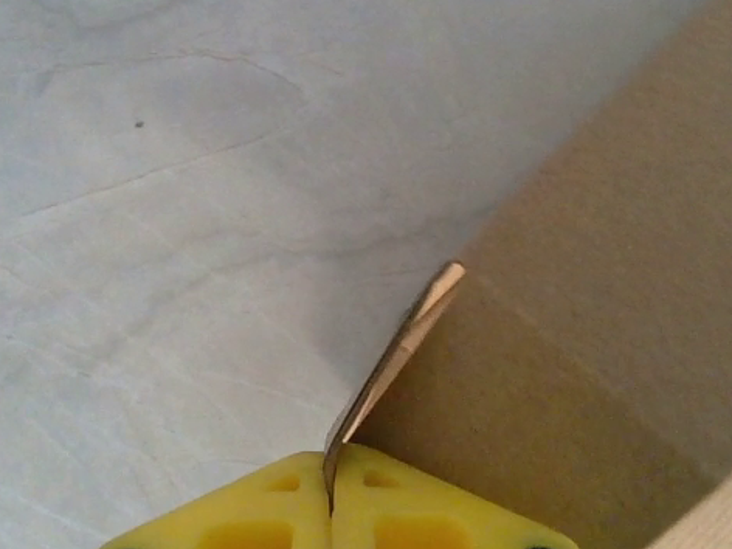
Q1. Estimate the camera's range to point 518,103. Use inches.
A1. Approx. 9.7 inches

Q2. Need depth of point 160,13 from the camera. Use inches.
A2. Approx. 9.1 inches

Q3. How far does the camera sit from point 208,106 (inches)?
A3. Approx. 9.2 inches

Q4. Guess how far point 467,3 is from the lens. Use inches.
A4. Approx. 9.6 inches

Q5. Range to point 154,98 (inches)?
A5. Approx. 9.1 inches

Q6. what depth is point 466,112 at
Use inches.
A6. Approx. 9.6 inches

